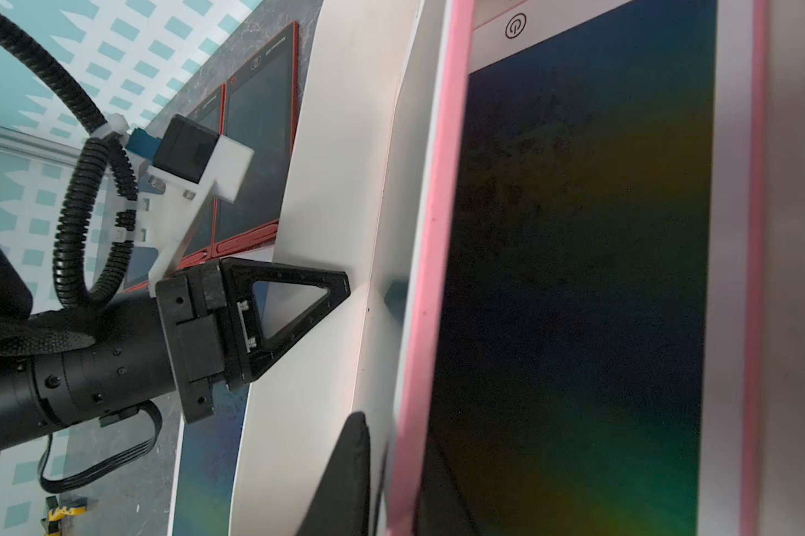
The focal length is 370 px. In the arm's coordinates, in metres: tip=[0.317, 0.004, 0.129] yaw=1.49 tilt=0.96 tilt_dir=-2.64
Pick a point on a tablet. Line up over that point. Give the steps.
Tablet: pixel (593, 402)
Where the gripper would land: (535, 399)
Gap right in the picture ≈ 0.026 m
Gap up in the picture ≈ 0.000 m
Picture right, in the arm's axes = (cos(yaw), sin(yaw)) = (cos(1.49), sin(1.49)) = (0.081, 0.997)
Picture up, in the arm's axes = (-sin(yaw), cos(yaw)) = (-0.997, 0.081)
Move = gap right × picture right + gap up × picture up = 0.026 × (0.081, 0.997) + 0.000 × (-0.997, 0.081) = (0.002, 0.026) m
Goal = tip + move = (0.317, 0.004) + (0.002, 0.026) = (0.319, 0.030) m
Distance to move = √(0.002² + 0.026²) = 0.026 m
Lined up before the move (within 0.02 m)? 0.026 ≥ 0.02, so no
